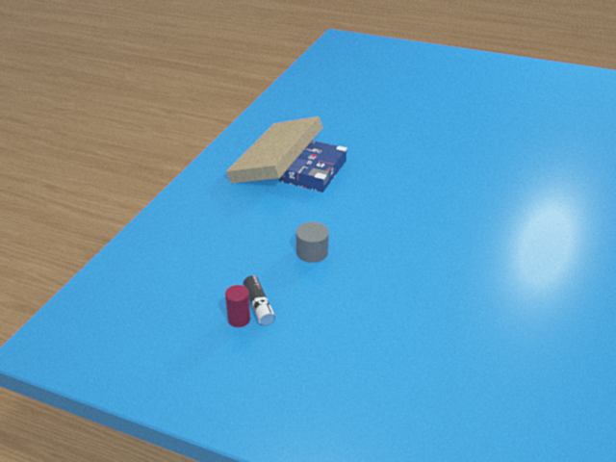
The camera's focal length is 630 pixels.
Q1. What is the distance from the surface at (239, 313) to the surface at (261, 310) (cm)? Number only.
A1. 2.5

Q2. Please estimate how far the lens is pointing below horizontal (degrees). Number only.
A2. 38

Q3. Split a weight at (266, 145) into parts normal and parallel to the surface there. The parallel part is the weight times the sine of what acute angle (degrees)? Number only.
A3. 21

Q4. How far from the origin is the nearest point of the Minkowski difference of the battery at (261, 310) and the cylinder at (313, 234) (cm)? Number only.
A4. 6.7

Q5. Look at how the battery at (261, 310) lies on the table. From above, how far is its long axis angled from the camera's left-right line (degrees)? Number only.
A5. 70

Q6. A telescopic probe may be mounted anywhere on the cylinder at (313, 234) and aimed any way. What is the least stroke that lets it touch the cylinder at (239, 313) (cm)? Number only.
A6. 10.9

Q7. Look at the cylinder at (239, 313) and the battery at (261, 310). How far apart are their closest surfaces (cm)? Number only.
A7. 0.5

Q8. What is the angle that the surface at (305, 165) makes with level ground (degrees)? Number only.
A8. 0

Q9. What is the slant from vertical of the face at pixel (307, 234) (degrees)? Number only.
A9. 90

